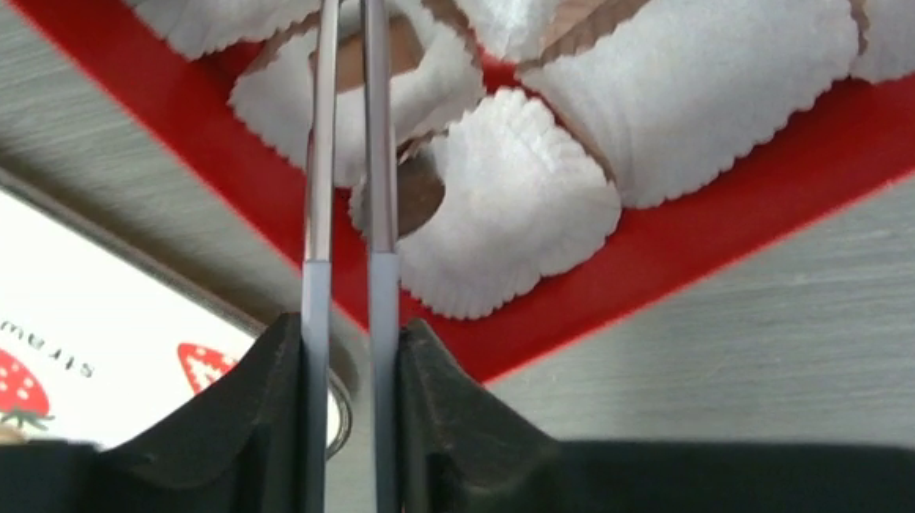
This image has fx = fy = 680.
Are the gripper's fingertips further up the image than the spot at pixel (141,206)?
No.
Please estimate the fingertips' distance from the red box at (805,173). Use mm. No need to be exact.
I'd put it at 145 mm.
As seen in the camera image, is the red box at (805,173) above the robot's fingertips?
Yes.
